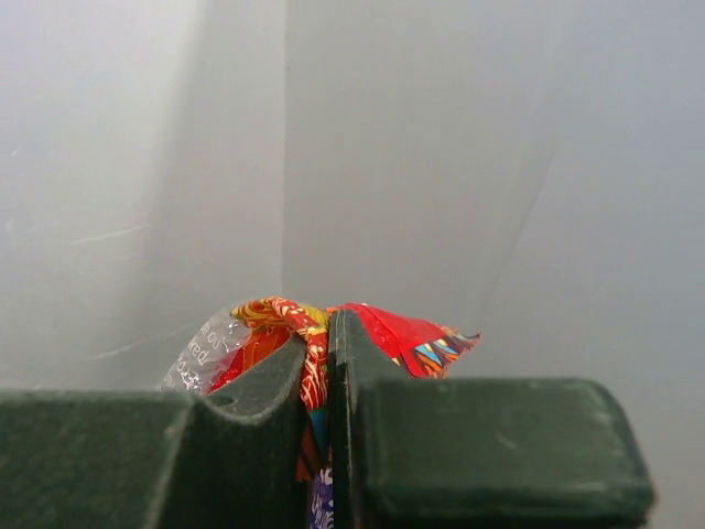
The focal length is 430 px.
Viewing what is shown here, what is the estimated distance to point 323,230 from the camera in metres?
0.783

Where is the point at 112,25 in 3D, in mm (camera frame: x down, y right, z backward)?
(-264, -262, -467)

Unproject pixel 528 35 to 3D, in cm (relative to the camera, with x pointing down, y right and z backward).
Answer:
(-26.1, 19.6, -48.1)

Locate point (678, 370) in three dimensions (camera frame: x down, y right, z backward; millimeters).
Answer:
(122, 388, -512)

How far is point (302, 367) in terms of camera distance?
0.100m

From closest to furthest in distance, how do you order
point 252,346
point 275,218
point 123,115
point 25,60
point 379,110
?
point 252,346 → point 25,60 → point 123,115 → point 379,110 → point 275,218

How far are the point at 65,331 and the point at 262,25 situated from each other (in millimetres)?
499

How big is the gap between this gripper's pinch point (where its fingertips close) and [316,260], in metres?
0.675

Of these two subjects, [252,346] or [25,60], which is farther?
[25,60]

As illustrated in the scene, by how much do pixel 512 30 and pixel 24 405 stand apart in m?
0.574

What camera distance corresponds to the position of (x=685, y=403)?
1.703ft

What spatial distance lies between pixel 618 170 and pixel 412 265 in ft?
1.025

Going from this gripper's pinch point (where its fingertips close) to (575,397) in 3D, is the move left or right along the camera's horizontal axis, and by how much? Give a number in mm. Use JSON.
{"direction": "right", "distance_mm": 26}

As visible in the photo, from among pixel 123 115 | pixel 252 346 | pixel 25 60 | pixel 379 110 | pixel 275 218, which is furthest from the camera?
pixel 275 218

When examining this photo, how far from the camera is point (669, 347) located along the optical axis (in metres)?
0.509

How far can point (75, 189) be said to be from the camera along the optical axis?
19.80 inches

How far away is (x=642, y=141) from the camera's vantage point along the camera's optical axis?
0.454 meters

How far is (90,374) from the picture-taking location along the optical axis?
62.3cm

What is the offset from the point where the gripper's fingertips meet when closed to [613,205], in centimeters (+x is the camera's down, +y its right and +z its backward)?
(-8.9, 30.6, -34.3)

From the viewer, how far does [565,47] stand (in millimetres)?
464

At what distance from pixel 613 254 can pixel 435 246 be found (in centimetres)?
23.5

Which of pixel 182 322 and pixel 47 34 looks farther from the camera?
pixel 182 322

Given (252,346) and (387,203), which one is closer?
(252,346)

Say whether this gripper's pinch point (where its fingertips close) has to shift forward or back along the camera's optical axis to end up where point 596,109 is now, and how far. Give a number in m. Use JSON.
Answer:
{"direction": "forward", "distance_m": 0.319}

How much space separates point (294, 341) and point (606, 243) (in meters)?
0.512

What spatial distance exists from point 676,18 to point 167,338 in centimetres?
77.0

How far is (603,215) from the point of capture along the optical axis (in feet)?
1.647
